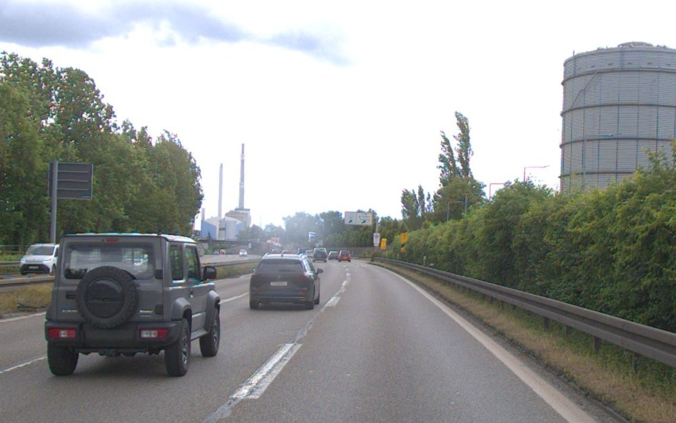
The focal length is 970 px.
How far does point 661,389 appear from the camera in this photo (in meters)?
9.37

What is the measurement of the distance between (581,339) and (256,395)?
5405 millimetres

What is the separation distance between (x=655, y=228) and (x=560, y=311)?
4228 mm

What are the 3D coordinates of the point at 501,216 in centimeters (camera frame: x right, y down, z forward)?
(438, 12, 2569)

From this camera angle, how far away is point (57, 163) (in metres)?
73.0

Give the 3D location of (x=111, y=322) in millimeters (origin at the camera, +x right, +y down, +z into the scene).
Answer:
(-2448, 1154, 10698)

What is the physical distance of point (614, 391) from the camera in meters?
9.80

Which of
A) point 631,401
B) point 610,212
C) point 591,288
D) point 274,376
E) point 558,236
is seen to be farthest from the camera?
point 558,236

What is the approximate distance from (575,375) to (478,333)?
779cm

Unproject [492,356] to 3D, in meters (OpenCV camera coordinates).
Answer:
(2.38, 2.12, 14.74)

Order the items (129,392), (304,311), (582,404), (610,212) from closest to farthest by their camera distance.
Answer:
(582,404)
(129,392)
(610,212)
(304,311)

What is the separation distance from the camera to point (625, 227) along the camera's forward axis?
13.0 m

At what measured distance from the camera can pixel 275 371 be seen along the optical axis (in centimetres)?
1260

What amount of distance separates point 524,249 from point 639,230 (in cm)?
1184

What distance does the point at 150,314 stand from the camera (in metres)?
10.8

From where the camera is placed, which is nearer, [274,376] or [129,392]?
[129,392]

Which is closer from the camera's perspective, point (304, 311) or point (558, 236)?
point (558, 236)

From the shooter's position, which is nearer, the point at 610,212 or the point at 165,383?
the point at 165,383

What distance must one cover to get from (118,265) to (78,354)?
4.25 feet

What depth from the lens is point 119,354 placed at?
10.9 meters

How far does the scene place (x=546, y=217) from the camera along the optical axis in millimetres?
20702

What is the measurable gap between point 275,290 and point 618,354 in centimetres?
1397

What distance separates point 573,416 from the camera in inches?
361
